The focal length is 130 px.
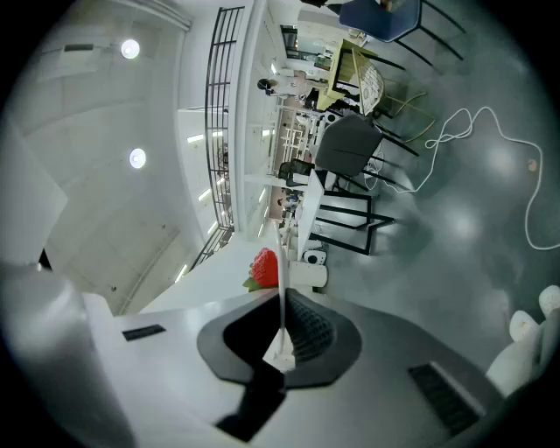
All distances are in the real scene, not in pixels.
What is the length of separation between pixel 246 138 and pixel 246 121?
51.4 cm

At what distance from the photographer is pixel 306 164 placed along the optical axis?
2042 millimetres

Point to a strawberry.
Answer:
[265,268]

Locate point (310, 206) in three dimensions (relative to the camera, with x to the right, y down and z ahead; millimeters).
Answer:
(250, -165, 1181)

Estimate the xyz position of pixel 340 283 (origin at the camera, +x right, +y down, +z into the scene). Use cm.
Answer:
(81.9, 84.3, 168.7)

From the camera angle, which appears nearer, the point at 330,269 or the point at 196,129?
the point at 330,269

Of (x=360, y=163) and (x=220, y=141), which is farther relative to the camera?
(x=220, y=141)

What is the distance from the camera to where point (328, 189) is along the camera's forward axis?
5.993ft

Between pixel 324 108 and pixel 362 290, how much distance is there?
271.6 cm

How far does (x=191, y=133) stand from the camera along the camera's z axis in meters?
4.599

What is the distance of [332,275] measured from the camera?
2033 millimetres

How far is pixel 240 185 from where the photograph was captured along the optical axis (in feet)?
14.120

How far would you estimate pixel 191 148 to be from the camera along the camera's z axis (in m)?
4.975

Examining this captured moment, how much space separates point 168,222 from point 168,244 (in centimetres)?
105.5

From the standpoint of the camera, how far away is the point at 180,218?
5475mm

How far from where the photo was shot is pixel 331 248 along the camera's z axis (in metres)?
2.348

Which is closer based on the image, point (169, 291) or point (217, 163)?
point (169, 291)

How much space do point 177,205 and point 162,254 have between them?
7.671ft
